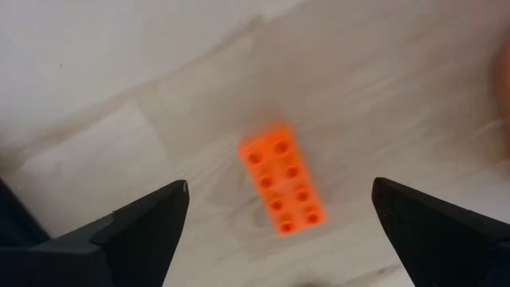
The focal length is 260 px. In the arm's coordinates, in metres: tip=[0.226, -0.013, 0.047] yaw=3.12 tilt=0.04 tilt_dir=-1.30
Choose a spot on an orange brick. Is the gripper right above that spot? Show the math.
Orange brick: pixel (283, 183)
Spot straight below the gripper: (276, 159)
Gap right in the picture: about 0.004 m
Gap up in the picture: about -0.015 m
Picture right, in the arm's axes = (cos(yaw), sin(yaw)) = (cos(3.12), sin(3.12)) = (-1.000, 0.022)
Picture up, in the arm's axes = (-sin(yaw), cos(yaw)) = (-0.022, -1.000)
Move = gap right * picture right + gap up * picture up = 0.004 * (-1.000, 0.022) + (-0.015) * (-0.022, -1.000) = (-0.004, 0.015) m
Target = tip + move = (0.226, -0.013) + (-0.004, 0.015) = (0.222, 0.002) m
Length of the move = sqrt((-0.004)^2 + 0.015^2) = 0.016 m
Lined up (within 0.02 m)? 0.016 < 0.02, so yes
